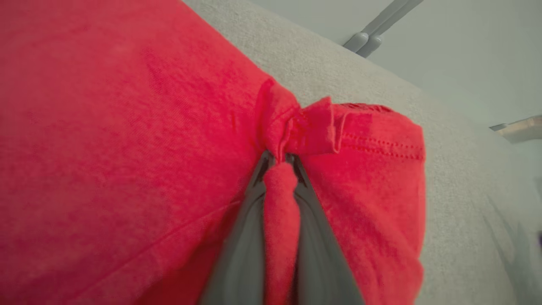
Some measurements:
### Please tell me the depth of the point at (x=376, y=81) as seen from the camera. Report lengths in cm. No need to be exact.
about 19 cm

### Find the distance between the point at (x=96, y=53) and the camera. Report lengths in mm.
about 88 mm

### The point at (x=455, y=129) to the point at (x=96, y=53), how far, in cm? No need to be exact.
about 34 cm

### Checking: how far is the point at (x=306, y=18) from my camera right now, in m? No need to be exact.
about 0.46 m

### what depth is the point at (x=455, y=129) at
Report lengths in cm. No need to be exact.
about 24 cm

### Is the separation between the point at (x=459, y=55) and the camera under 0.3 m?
no

